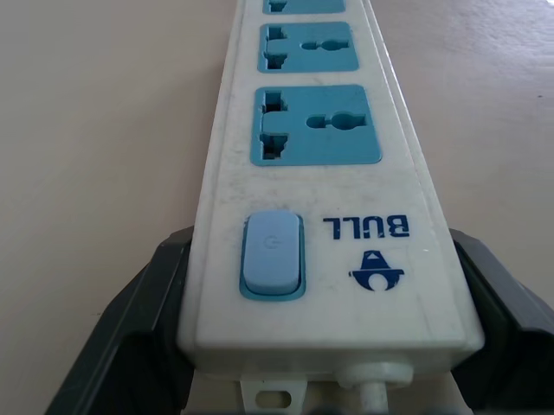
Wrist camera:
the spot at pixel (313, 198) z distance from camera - 77 millimeters
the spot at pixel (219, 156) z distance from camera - 87 millimeters
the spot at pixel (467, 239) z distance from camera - 78 millimeters
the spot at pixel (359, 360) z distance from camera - 64 millimeters
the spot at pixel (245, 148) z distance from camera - 88 millimeters
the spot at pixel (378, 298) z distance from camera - 64 millimeters
